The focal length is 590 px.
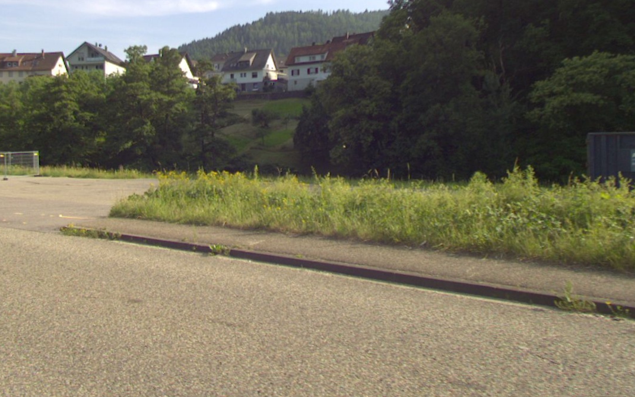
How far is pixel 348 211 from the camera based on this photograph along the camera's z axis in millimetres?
9190

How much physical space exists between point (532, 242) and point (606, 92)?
66.4m

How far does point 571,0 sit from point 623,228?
71308mm

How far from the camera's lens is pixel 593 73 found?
6381 centimetres

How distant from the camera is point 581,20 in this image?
2789 inches

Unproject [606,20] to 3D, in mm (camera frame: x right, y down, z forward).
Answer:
(31262, -19237, 69040)

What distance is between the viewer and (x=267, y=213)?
936cm

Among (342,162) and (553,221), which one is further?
(342,162)

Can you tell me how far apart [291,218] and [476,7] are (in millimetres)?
75439

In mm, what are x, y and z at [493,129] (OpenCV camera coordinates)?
(20240, -8070, 72935)

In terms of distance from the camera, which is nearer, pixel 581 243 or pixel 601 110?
pixel 581 243

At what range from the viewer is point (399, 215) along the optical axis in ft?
28.0

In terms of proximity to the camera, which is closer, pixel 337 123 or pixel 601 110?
pixel 601 110

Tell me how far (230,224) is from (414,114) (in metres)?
69.5

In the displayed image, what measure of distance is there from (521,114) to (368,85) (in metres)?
18.9

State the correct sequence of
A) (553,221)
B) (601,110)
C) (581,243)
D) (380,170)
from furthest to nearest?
(380,170) → (601,110) → (553,221) → (581,243)

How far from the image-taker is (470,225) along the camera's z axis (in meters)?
7.94

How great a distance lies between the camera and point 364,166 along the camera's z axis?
80556mm

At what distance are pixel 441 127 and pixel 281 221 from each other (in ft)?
210

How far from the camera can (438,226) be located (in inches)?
321

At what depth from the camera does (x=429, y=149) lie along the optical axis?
6991 cm

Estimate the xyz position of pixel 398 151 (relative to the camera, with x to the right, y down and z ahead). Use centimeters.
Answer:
(1005, -595, 7747)

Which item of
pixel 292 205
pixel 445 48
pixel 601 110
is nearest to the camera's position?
pixel 292 205
